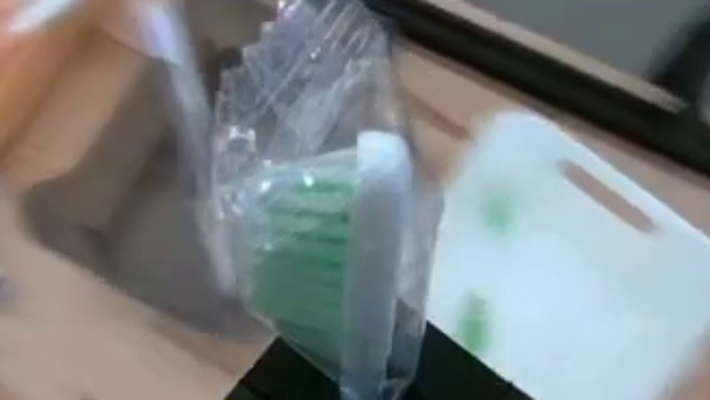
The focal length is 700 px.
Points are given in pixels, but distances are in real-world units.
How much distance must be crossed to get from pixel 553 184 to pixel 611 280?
2.51 inches

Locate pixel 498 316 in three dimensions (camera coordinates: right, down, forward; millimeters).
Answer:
(79, 66, 403)

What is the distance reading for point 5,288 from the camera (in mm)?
407

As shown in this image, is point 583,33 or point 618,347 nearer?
point 618,347

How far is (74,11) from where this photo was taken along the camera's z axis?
0.436m

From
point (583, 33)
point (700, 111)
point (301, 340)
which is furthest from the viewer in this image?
point (583, 33)

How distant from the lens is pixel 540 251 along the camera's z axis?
1.362ft

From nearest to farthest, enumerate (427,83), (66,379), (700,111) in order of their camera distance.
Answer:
(66,379) → (700,111) → (427,83)

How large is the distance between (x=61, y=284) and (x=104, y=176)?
2.87 inches

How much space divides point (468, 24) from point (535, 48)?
4.5cm

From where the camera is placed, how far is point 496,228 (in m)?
0.421

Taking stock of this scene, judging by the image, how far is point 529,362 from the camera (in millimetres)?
394

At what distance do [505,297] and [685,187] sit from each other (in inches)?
5.15

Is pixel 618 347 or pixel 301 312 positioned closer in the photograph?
pixel 301 312

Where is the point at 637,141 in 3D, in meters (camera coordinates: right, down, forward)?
(0.170, -0.035, 0.445)

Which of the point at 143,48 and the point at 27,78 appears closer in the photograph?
the point at 27,78

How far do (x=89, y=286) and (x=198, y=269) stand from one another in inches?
2.68

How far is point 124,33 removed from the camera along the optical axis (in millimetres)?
478

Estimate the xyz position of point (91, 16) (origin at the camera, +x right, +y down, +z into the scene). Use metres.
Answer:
(-0.178, -0.124, 0.460)

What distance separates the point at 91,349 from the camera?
39.7 cm

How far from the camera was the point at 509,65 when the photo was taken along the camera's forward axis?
0.459 m

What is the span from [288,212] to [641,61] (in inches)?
55.44

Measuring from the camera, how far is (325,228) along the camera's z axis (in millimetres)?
87
